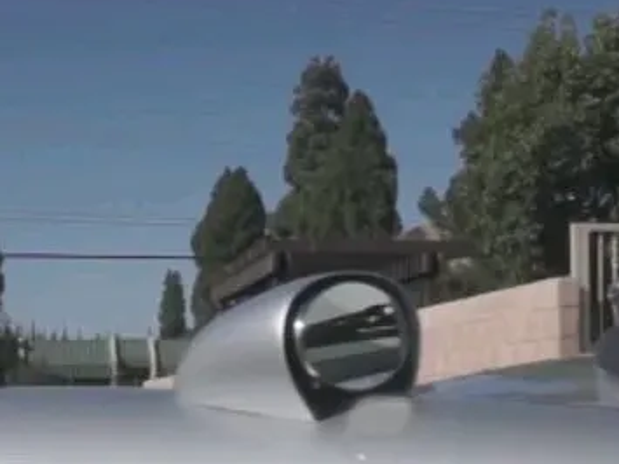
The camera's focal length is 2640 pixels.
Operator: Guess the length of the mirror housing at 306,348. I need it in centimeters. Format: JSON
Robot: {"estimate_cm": 19.0}
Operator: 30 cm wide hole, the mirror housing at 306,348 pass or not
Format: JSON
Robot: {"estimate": true}
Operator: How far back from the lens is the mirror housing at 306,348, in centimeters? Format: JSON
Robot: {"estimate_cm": 202.5}
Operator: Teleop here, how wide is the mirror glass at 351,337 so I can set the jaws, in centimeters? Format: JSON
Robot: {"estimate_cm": 8.5}
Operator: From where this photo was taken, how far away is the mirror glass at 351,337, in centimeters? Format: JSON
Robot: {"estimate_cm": 204.2}
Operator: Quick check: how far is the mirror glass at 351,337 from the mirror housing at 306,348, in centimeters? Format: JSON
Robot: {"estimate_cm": 4.0}
